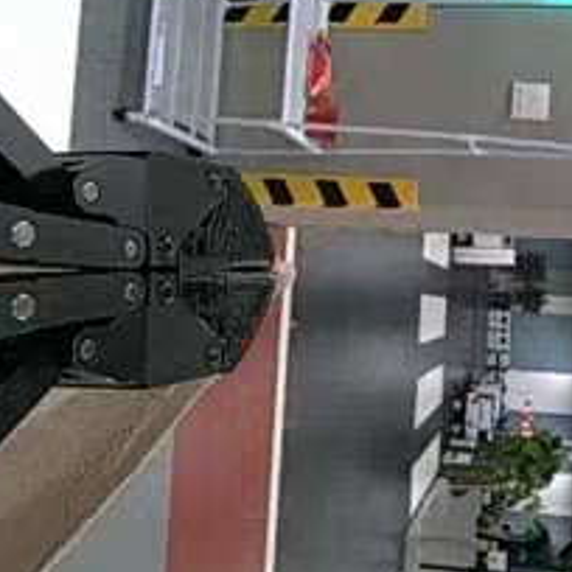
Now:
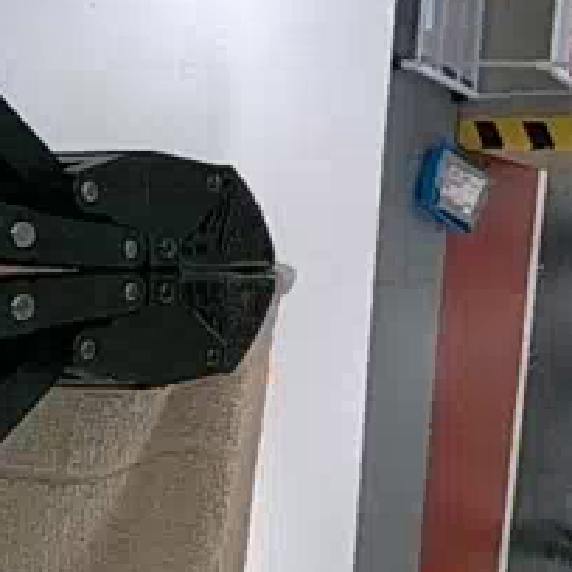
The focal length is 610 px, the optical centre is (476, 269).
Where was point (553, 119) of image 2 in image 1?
[292, 176]
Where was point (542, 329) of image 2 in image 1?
[298, 387]
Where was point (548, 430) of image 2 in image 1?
[310, 492]
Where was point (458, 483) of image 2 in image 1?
[207, 560]
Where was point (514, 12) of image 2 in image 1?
[250, 75]
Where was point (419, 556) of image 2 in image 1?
out of view
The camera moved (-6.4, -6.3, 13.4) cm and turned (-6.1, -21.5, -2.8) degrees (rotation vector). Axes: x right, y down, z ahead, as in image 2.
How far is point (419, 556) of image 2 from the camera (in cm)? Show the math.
In image 1: out of view, so can't triangulate
Estimated depth: about 236.9 cm
